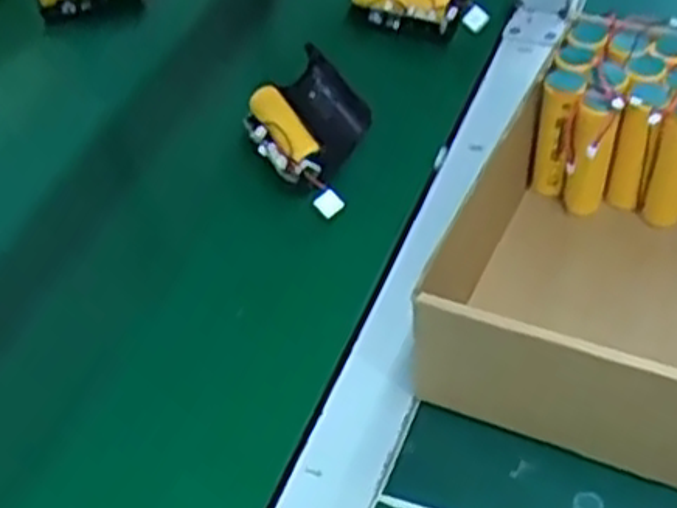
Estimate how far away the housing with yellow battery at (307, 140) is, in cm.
56.8
